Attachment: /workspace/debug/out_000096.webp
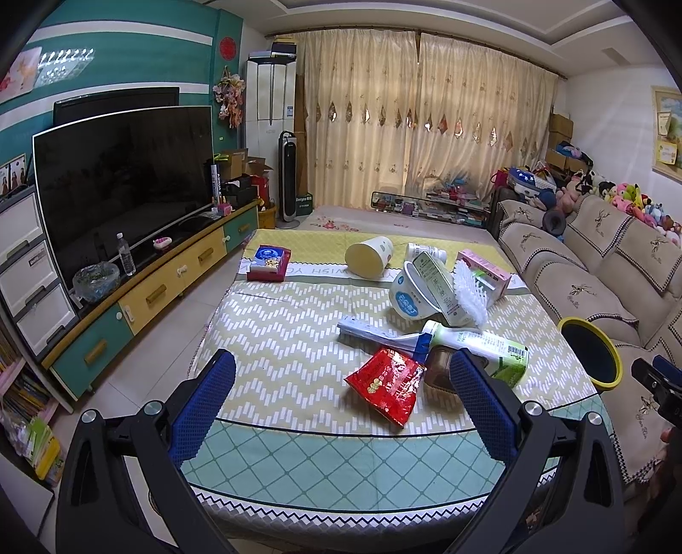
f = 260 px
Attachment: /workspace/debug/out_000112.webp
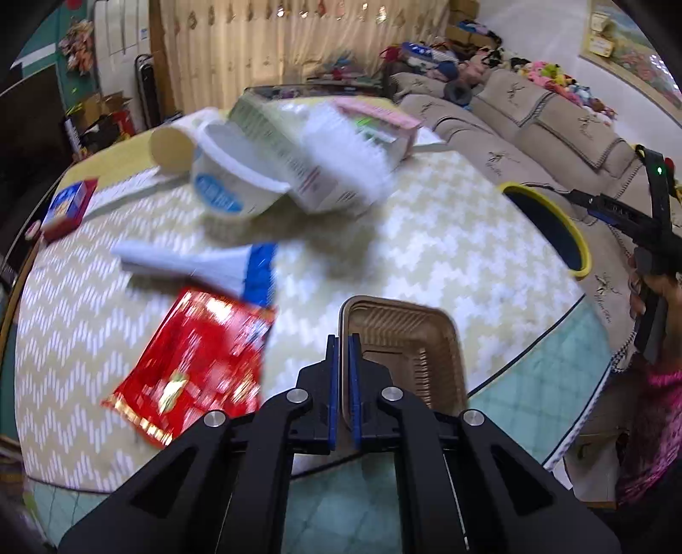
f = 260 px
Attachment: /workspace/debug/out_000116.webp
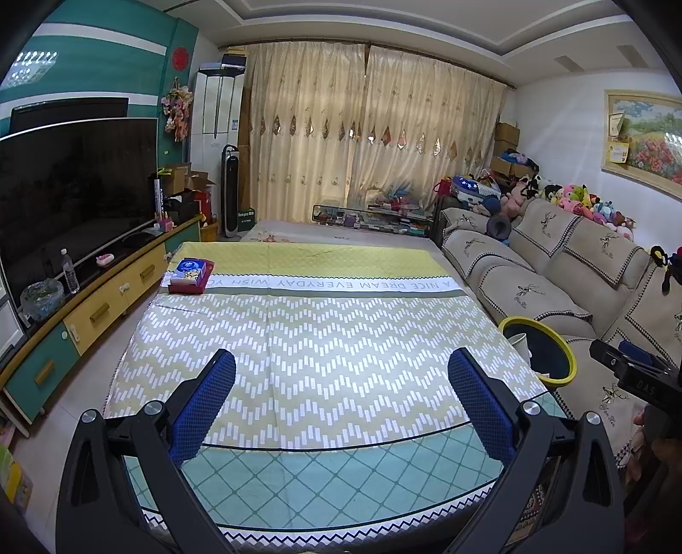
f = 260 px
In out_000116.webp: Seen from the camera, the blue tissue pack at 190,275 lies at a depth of 41 cm.
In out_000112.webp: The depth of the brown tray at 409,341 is 14 cm.
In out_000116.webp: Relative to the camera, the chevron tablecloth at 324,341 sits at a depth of 36 cm.
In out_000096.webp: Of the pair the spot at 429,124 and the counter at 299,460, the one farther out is the spot at 429,124.
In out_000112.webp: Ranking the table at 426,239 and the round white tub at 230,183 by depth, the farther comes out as the table.
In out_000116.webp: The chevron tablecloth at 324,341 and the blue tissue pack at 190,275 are 27 cm apart.
